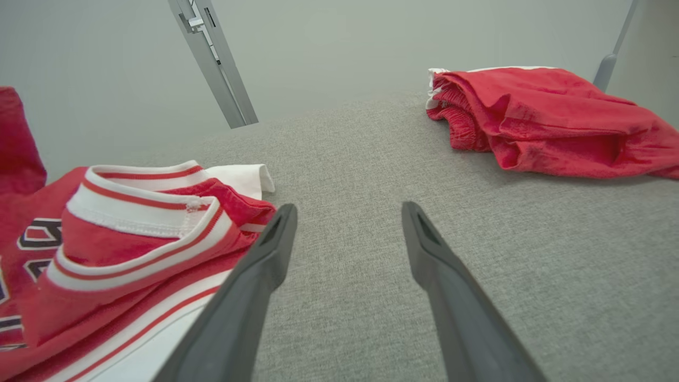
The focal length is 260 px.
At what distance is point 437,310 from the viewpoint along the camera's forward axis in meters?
0.073

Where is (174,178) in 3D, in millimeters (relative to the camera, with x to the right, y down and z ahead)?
(-100, -6, 159)

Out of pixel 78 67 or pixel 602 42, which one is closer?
pixel 78 67

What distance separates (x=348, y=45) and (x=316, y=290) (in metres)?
0.578

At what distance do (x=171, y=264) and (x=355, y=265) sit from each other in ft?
0.340

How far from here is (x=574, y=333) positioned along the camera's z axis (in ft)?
0.385

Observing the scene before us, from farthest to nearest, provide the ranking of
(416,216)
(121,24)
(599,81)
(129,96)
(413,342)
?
(599,81), (129,96), (121,24), (413,342), (416,216)

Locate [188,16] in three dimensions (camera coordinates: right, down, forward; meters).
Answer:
(-0.303, -0.350, 0.517)

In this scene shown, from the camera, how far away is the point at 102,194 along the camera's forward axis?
136mm

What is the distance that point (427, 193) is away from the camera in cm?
19.5

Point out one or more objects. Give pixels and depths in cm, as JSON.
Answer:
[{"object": "red garment", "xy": [540, 122], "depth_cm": 16.8}, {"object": "striped collar", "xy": [143, 222], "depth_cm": 13.9}]

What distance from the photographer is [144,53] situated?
0.547 m

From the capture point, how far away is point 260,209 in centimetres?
16.8

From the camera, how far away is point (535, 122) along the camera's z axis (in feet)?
0.551

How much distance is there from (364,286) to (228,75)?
1.998ft

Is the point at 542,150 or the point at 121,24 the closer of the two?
the point at 542,150

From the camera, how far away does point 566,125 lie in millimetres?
168

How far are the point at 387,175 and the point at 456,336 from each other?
0.162 meters
